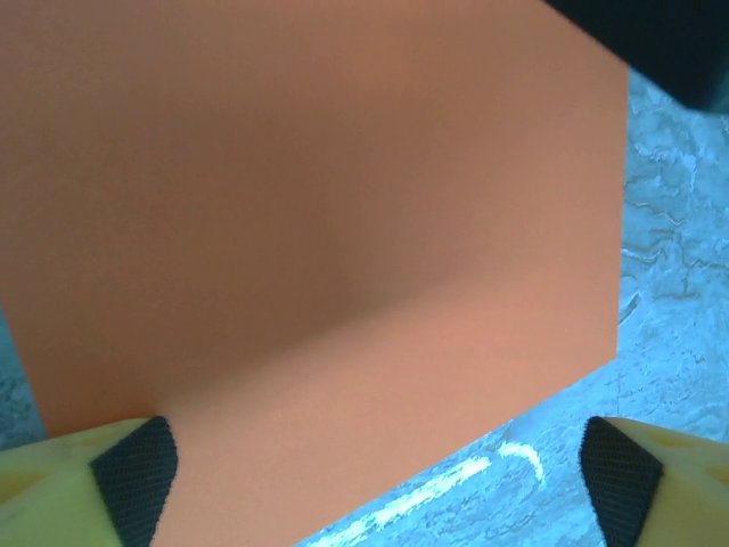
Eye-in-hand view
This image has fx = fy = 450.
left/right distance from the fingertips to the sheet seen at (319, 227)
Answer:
Left by 14mm
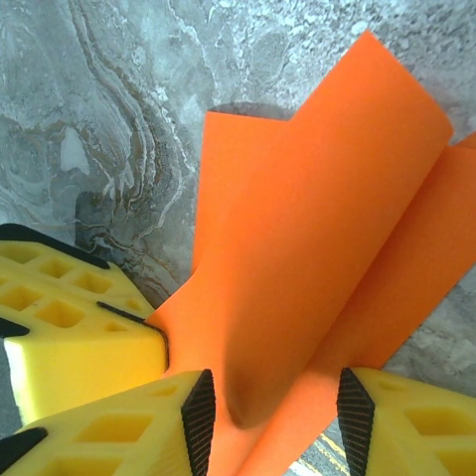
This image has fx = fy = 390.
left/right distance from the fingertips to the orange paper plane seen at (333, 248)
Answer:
Right by 12mm
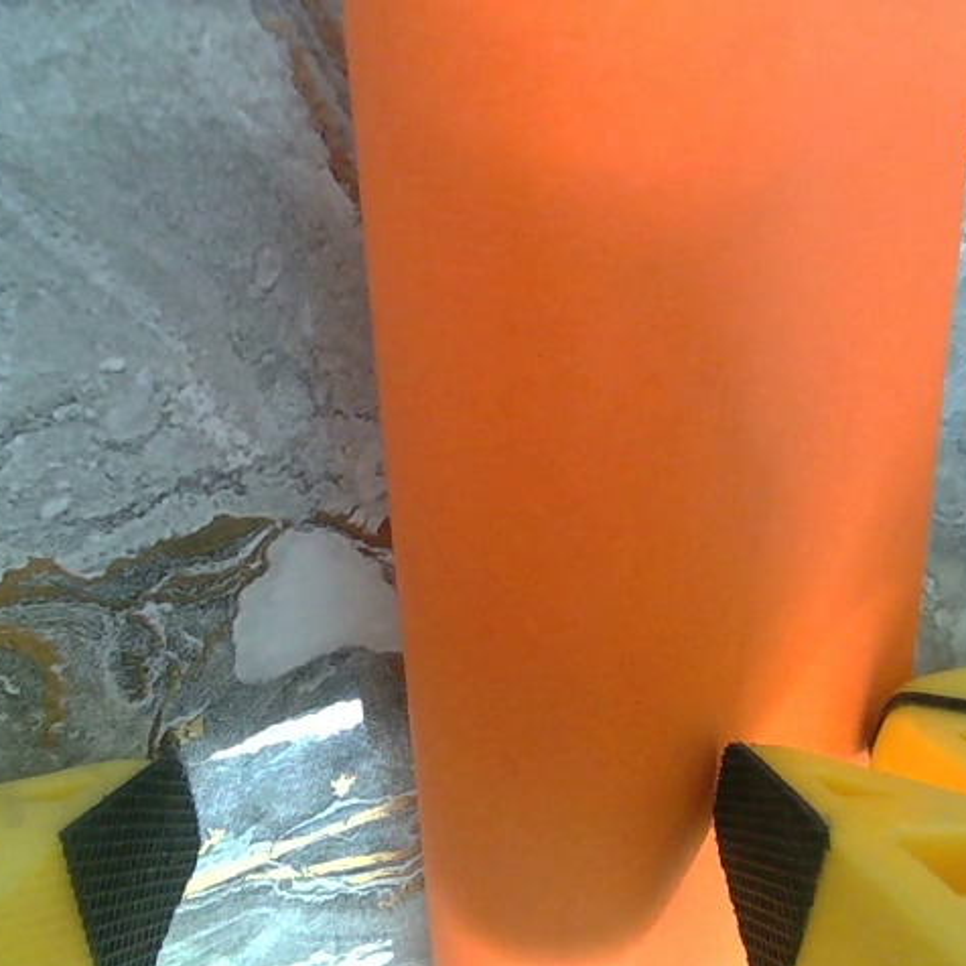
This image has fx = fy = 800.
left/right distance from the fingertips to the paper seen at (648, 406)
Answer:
Right by 23mm
